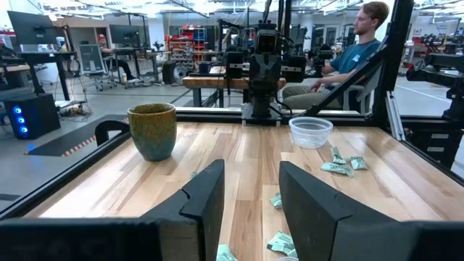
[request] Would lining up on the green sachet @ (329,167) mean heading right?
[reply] yes
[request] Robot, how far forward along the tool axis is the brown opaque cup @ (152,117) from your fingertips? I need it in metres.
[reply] Still 0.363 m.
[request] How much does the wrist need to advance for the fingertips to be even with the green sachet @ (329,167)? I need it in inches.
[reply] About 13.4 in along the axis.
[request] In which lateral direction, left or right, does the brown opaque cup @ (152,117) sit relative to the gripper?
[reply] Going by the photo, left.
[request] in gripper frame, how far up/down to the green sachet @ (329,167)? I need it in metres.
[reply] In the gripper's own frame, the vertical correction needed to align with the green sachet @ (329,167) is 0.181 m down.
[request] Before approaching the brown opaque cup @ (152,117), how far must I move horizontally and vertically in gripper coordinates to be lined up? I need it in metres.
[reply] Shift 0.177 m to the left and 0.078 m down.
